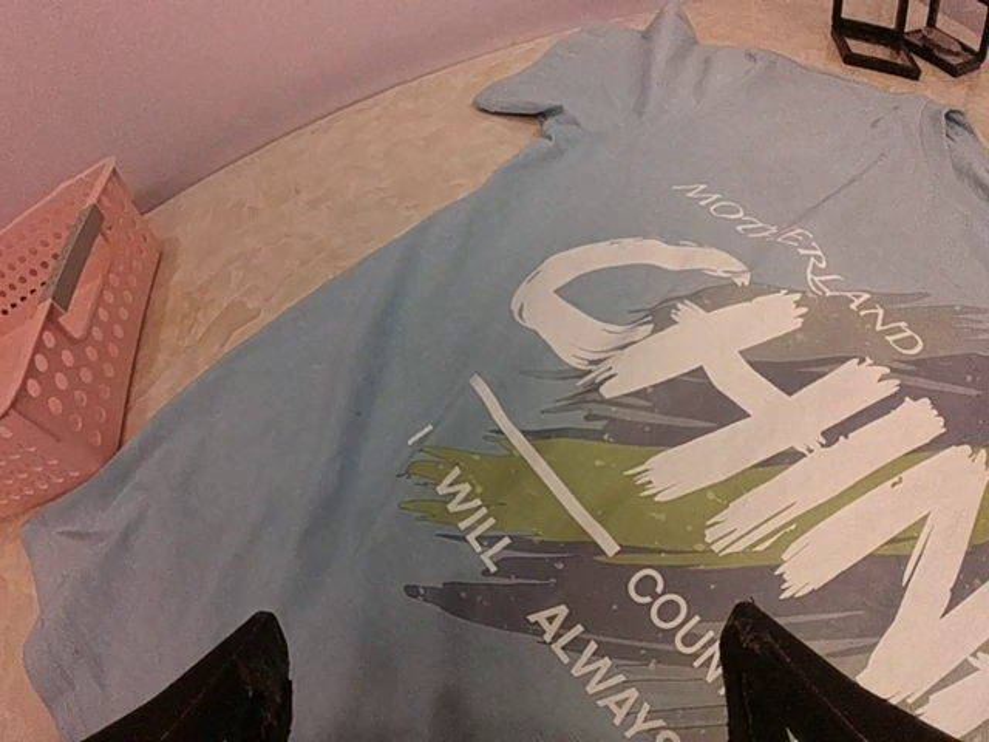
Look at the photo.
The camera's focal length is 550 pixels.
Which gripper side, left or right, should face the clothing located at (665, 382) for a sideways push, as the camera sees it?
Right
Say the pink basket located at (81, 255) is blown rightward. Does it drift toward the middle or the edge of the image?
The middle
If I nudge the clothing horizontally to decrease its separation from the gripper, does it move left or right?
Left
